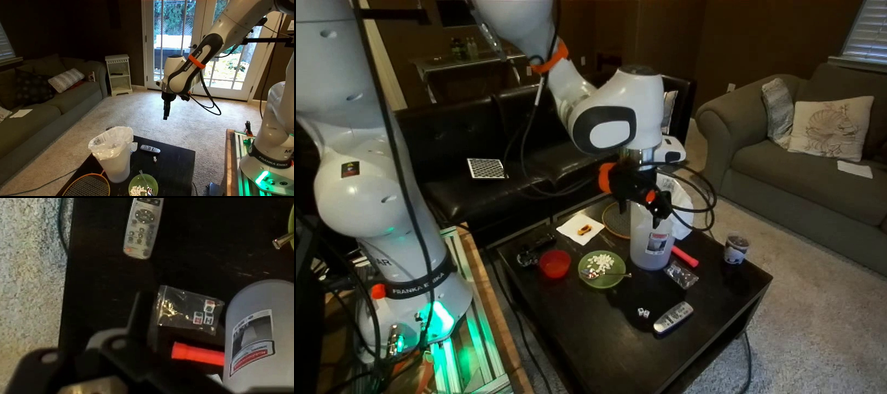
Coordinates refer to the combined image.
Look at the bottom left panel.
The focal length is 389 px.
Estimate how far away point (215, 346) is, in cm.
73.2
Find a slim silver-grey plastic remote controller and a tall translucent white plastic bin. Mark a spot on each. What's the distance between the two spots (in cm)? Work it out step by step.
Slim silver-grey plastic remote controller: at (145, 210), depth ≈ 59.4 cm
Tall translucent white plastic bin: at (287, 334), depth ≈ 48.6 cm
Gap in the image plane ≈ 25.3 cm
Depth gap = 59.4 - 48.6 = 10.8 cm
Straight-line distance = sqrt(gap in the image plane^2 + depth gap^2) = sqrt(25.3^2 + 10.8^2) = 27.5 cm
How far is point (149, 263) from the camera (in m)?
0.660
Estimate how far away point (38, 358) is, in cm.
10.6
